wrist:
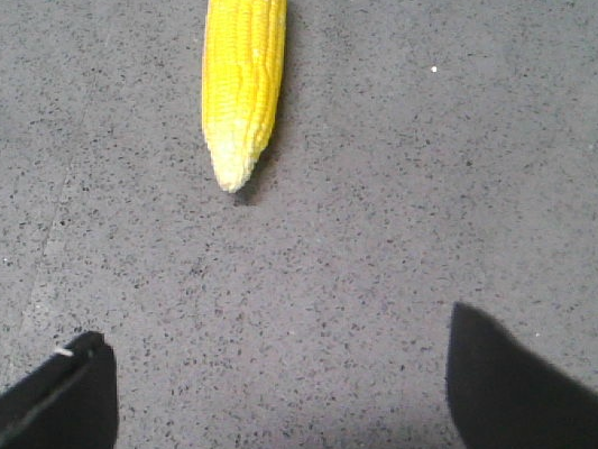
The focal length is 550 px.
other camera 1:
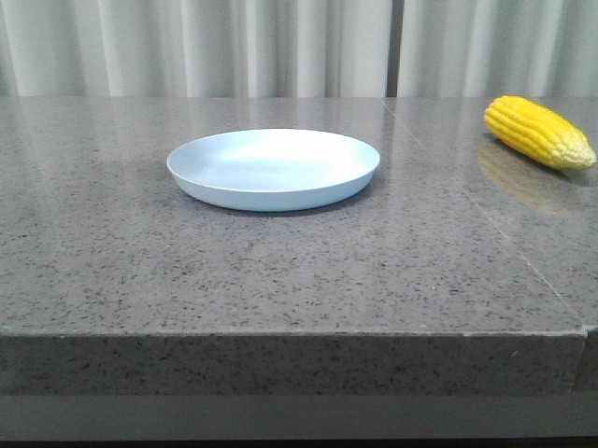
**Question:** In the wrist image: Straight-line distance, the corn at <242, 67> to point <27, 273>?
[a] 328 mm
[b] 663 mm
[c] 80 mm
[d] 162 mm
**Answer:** d

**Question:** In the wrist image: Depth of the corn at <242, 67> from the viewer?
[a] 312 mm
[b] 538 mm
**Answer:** a

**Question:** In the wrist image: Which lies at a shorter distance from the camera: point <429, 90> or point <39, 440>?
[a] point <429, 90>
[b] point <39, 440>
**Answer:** b

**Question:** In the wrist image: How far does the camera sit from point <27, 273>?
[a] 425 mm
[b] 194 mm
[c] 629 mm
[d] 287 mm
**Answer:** d

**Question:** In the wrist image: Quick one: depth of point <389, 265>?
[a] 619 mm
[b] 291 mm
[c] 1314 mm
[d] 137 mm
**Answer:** b

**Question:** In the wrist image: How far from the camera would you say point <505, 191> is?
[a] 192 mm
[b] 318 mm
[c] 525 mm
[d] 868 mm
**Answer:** b

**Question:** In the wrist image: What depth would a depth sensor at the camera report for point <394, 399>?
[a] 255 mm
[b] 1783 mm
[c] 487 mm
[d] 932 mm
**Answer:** a

